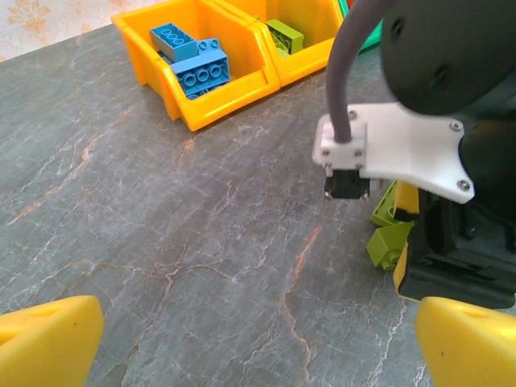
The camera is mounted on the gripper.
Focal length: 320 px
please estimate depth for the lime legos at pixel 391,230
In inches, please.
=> 9.6 in or so.
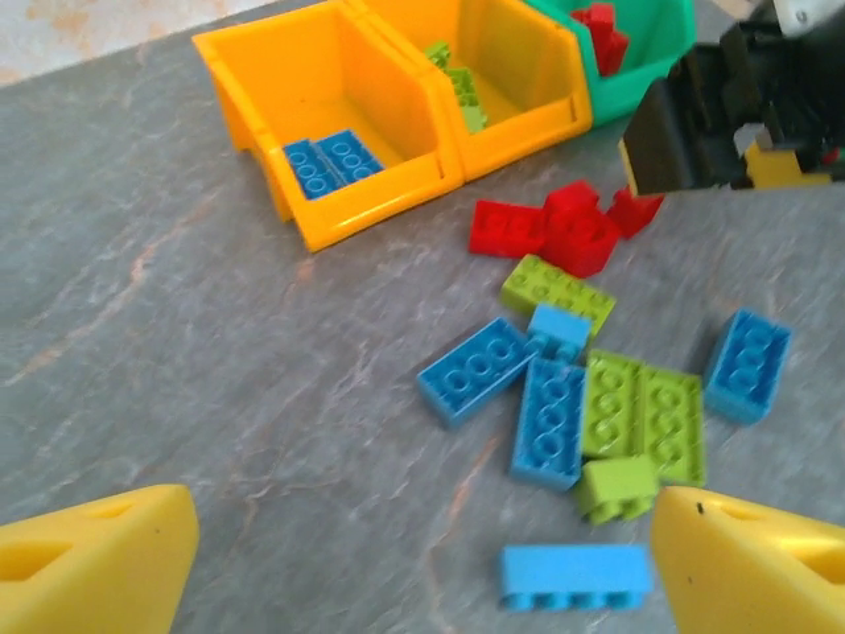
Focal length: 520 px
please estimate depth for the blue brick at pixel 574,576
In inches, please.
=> 8.8 in or so.
